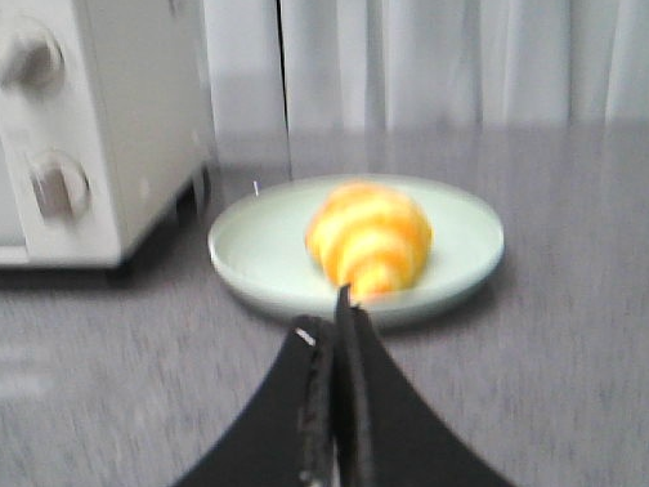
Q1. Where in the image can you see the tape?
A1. I can't tell, because I don't see any tape.

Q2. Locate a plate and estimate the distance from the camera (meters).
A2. (459, 232), 0.458 m

